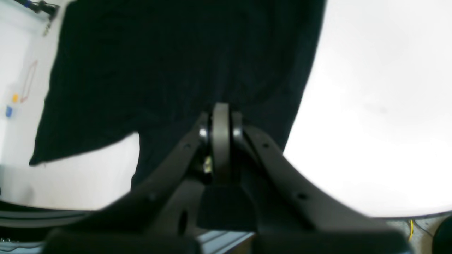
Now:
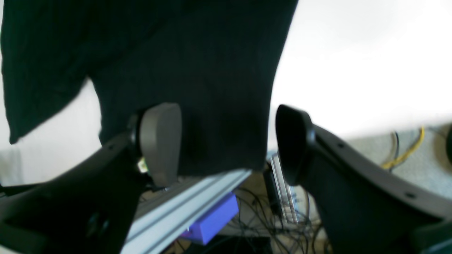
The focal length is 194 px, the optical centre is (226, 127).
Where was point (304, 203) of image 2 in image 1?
out of view
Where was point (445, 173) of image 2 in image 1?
out of view
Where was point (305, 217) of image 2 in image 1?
out of view
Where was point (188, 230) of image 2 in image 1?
out of view
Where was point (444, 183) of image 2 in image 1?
out of view
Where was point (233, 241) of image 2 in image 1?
out of view
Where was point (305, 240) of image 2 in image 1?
out of view
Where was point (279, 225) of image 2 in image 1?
out of view
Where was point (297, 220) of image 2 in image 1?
out of view
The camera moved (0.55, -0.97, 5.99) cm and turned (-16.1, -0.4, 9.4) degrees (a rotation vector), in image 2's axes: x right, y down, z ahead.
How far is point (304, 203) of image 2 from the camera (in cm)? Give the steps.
In image 1: out of view, so can't triangulate
Estimated depth: about 85.8 cm
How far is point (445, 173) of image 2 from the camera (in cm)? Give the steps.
In image 1: out of view, so can't triangulate
Estimated depth: about 63.0 cm
